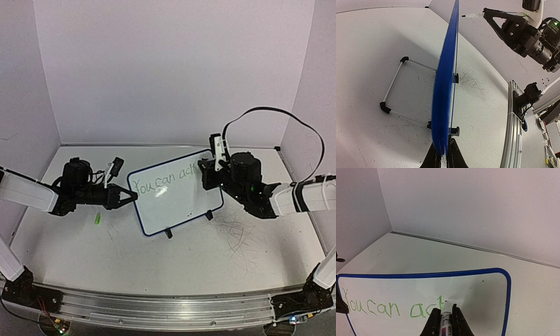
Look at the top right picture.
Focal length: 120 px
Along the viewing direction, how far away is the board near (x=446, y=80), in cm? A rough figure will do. 5cm
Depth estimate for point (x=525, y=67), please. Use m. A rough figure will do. 0.61m
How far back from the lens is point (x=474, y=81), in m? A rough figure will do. 0.44m
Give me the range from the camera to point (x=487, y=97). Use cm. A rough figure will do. 43cm
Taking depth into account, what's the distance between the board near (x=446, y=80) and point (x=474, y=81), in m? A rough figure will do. 0.41m
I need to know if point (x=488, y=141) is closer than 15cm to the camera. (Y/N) N
